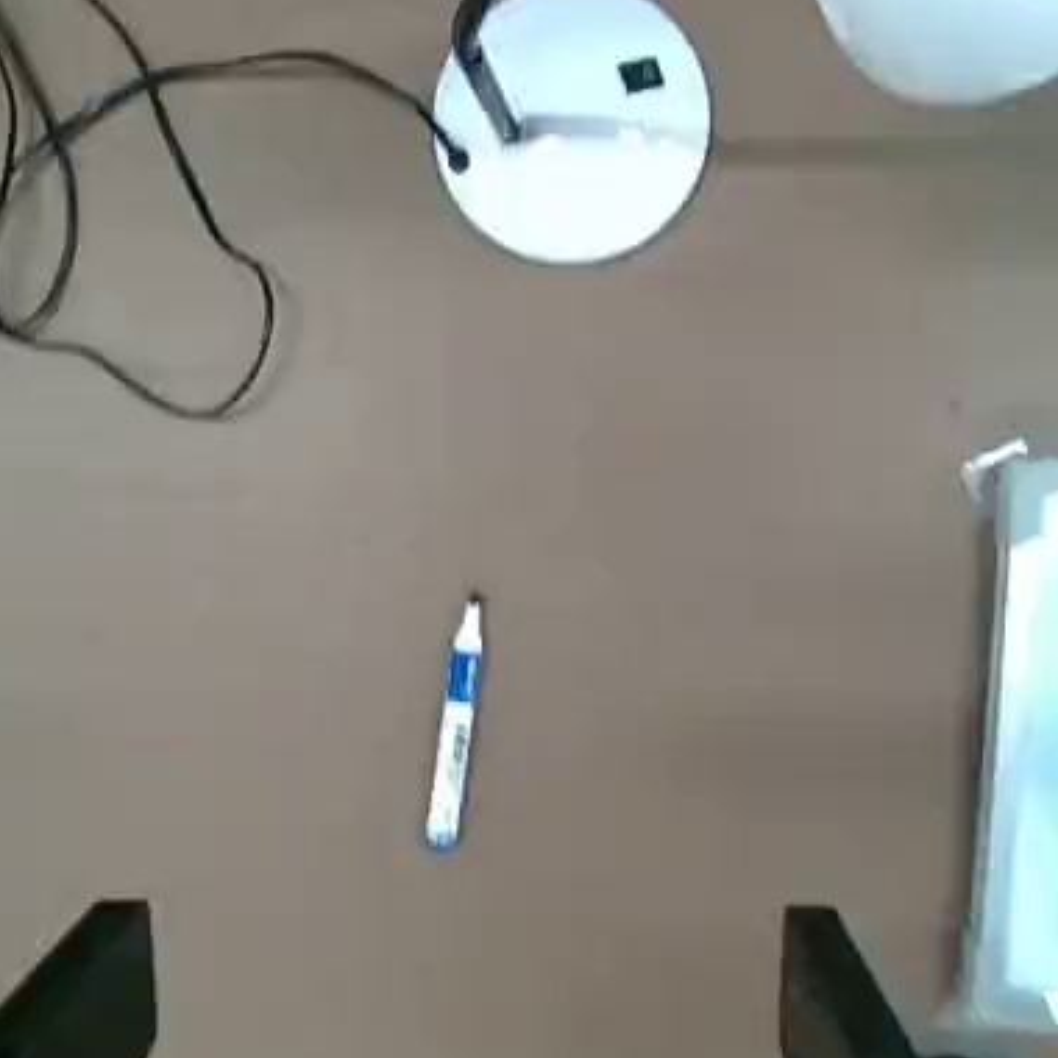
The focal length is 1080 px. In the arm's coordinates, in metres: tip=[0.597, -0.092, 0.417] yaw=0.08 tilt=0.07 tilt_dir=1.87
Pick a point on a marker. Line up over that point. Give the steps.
Marker: pixel (466, 647)
Where the gripper would land: (541, 625)
Gap right in the image ≈ -0.039 m
Gap up in the image ≈ -0.011 m
Image right, in the arm's axes = (cos(yaw), sin(yaw)) = (cos(0.08), sin(0.08)) = (0.997, 0.080)
Image up, in the arm's axes = (-sin(yaw), cos(yaw)) = (-0.080, 0.997)
Move = gap right × image right + gap up × image up = -0.039 × (0.997, 0.080) + (-0.011) × (-0.080, 0.997) = (-0.038, -0.014) m
Target = tip + move = (0.597, -0.092) + (-0.038, -0.014) = (0.559, -0.106) m
Distance to move = √((-0.038)² + (-0.014)²) = 0.040 m
Lined up before moving (within 0.02 m)? 0.040 ≥ 0.02, so no
